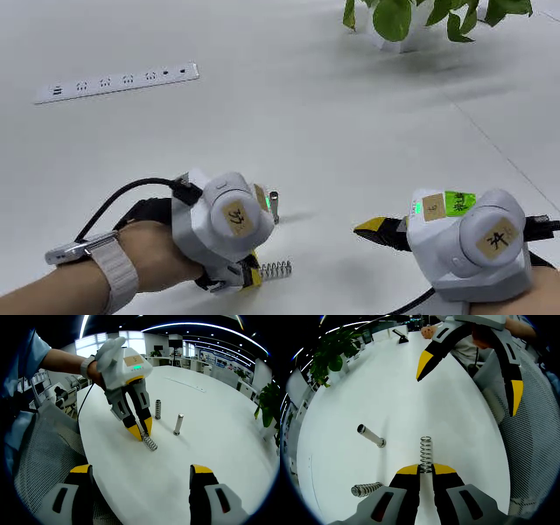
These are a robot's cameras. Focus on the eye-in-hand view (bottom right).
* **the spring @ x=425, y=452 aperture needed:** 17 millimetres
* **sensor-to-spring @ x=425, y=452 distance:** 131 millimetres
